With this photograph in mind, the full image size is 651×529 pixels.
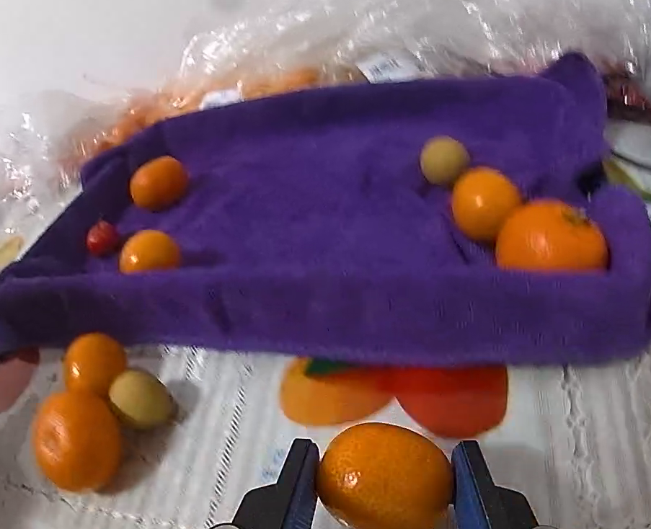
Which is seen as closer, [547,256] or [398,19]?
[547,256]

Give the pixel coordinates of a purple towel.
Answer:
[319, 254]

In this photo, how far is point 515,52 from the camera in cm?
29.8

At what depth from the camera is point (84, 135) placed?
0.395m

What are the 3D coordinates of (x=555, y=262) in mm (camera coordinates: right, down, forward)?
(77, -3, 136)

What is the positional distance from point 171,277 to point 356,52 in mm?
268

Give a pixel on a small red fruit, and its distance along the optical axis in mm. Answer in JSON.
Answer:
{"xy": [103, 237], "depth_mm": 264}

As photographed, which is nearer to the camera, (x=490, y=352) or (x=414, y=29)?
(x=490, y=352)

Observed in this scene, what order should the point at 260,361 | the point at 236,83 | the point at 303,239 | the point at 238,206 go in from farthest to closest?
the point at 236,83 > the point at 238,206 > the point at 303,239 > the point at 260,361

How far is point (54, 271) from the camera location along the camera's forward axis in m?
0.250

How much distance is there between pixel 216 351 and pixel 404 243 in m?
0.097

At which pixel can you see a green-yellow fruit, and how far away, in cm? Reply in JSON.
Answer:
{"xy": [140, 399], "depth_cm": 15.6}

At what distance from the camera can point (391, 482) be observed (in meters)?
0.094

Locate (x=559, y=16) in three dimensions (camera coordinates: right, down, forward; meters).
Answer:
(0.161, -0.192, 0.258)

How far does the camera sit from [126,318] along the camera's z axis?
191 millimetres

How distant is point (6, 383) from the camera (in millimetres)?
212

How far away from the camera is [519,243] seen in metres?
0.148

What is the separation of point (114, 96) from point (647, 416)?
0.619 metres

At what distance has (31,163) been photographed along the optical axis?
388 millimetres

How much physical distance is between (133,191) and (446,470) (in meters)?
0.271
